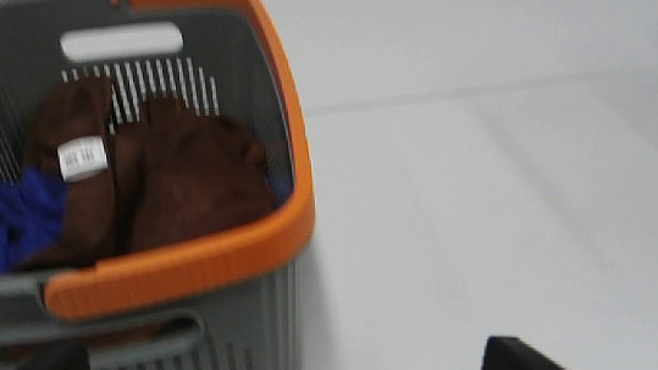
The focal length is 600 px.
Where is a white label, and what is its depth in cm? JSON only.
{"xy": [81, 155], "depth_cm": 45.8}
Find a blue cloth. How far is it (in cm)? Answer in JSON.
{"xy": [26, 208], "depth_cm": 49.4}
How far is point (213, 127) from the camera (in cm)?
56.9
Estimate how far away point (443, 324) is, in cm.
50.6
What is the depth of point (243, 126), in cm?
60.6
